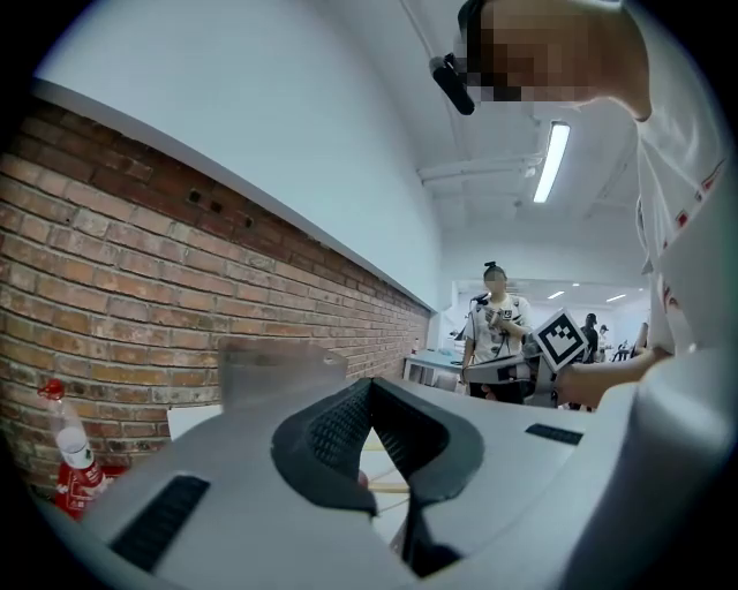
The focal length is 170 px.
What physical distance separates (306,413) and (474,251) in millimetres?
3476

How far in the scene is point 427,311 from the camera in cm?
279.7

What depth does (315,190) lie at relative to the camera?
1.876 ft

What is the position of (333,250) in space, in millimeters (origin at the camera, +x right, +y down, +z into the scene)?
(-180, -227, 876)

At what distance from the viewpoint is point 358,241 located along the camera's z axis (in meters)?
0.820

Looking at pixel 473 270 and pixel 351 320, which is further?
pixel 473 270

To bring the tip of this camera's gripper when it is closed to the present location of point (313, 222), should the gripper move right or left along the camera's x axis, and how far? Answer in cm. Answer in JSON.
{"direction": "left", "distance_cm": 20.6}

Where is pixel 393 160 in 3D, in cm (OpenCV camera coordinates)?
(19.3, -103.3, 114.4)

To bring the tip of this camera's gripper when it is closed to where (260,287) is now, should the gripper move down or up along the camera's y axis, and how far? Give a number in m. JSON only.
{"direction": "up", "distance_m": 0.078}

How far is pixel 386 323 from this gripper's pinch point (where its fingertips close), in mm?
1378

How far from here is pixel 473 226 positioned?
114.44 inches

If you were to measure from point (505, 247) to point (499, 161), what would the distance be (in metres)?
1.818

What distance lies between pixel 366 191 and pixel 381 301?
79.1 cm

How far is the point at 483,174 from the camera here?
4.745ft

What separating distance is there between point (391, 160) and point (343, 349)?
1364 millimetres

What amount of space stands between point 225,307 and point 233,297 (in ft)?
0.129

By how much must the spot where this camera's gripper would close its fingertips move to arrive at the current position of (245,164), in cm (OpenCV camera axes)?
(-34.2, -40.7, 23.7)

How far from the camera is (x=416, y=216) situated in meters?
1.639

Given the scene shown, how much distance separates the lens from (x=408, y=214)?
1.431 metres

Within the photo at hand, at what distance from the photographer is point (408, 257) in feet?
4.781

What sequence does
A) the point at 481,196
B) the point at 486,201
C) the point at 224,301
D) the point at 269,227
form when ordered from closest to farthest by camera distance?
the point at 224,301 < the point at 269,227 < the point at 481,196 < the point at 486,201

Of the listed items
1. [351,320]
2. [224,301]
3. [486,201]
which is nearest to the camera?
[224,301]

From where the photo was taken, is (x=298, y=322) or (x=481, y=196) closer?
(x=298, y=322)

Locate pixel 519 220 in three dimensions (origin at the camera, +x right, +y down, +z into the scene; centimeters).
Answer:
(279.6, -137.5, 249.9)

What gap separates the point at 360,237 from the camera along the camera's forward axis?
0.834 m

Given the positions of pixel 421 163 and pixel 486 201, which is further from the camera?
pixel 486 201

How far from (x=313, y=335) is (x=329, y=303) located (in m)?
0.181
